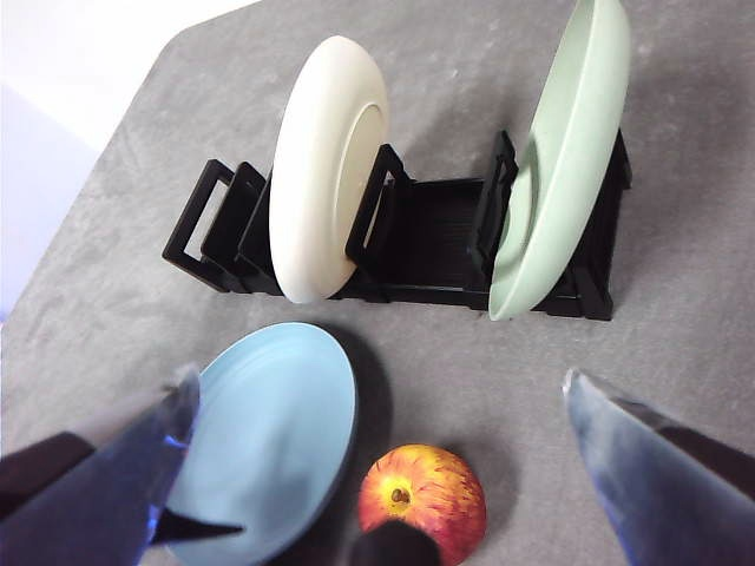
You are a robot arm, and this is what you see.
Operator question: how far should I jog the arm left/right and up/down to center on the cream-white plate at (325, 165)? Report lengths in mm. Left 37 mm / up 21 mm
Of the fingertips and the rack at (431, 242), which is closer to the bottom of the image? The fingertips
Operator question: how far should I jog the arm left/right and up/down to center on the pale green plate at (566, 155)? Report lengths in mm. Right 78 mm / up 40 mm
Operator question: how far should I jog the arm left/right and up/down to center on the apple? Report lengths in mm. Right 22 mm / down 144 mm
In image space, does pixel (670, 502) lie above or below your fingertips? Below
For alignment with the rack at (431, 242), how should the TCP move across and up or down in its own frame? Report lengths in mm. Right 39 mm / down 61 mm
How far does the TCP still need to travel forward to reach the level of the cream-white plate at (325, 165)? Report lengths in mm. Approx. 214 mm
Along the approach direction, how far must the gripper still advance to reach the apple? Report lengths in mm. Approx. 121 mm
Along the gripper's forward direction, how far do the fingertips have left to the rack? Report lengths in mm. Approx. 322 mm
